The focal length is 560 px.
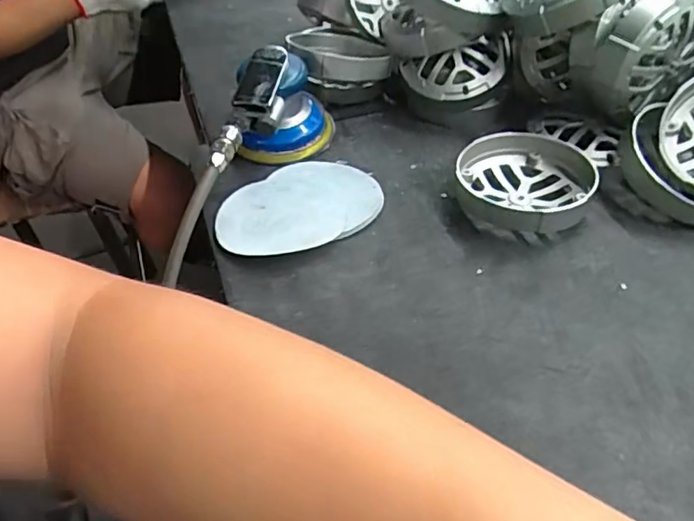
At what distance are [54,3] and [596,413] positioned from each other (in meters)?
0.862

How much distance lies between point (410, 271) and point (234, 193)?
0.185 m

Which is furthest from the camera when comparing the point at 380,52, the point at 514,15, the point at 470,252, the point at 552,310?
the point at 380,52

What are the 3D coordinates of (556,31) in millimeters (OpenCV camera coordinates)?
(198, -216, 526)

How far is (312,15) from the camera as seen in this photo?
70.2 cm

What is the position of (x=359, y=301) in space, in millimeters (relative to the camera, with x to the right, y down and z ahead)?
(10, 33, 447)

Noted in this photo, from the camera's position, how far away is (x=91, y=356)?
0.646ft

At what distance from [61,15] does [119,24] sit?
225mm

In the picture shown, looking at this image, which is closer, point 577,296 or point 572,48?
point 577,296

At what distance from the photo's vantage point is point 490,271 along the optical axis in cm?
46.3

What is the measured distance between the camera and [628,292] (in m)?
0.441

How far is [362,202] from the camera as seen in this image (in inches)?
20.52

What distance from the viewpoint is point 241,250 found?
47.4cm

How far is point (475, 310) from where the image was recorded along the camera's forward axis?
1.420ft

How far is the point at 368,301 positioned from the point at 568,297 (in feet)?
0.520

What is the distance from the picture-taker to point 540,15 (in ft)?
1.687

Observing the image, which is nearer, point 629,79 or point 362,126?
point 629,79

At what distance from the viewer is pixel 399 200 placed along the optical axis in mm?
531

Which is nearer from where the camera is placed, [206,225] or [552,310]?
[552,310]

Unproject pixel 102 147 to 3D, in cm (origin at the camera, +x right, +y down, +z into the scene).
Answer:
(-38.4, -17.7, 87.5)

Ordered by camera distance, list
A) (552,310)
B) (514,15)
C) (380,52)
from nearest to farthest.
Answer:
(552,310)
(514,15)
(380,52)

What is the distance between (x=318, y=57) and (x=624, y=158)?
0.308 metres

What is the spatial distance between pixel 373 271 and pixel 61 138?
60.7 cm
